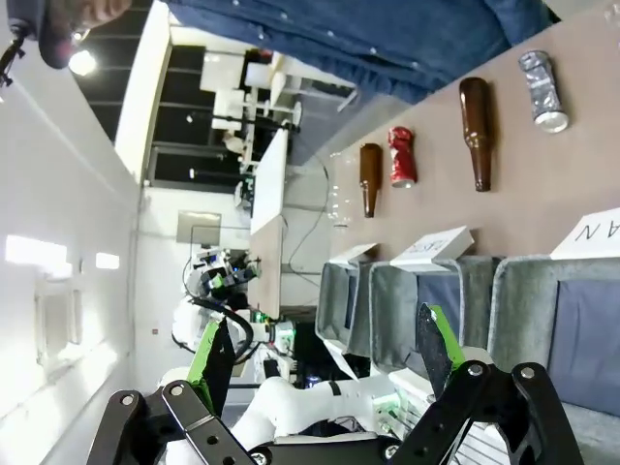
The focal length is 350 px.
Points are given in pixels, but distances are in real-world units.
Query: Now find how far the point at (x=478, y=373) is from the point at (x=57, y=261). Use a full sentence.
Result: A straight line from the point at (x=57, y=261) to the point at (x=478, y=373) would be 3.22 metres long.
Query: From this vantage point, how far off is the point at (x=502, y=118)? Use a full sentence.
Result: The photo places the point at (x=502, y=118) at a depth of 0.49 metres.
Query: Which of the two, the point at (x=478, y=373) or the point at (x=483, y=304), is further from the camera? Use a full sentence.
Result: Between the point at (x=483, y=304) and the point at (x=478, y=373), the one that lies farther from the camera is the point at (x=483, y=304).
Query: Tell me whether the point at (x=313, y=216) is closer to the camera than the point at (x=290, y=322).
Result: nope
Query: Camera distance of the point at (x=57, y=261)? Use a full sentence.
Result: The distance between the lens and the point at (x=57, y=261) is 2.46 metres.
Query: Quick one: depth of the point at (x=261, y=257)? Use a full sentence.
Result: As far as I can tell, the point at (x=261, y=257) is 2.46 metres from the camera.
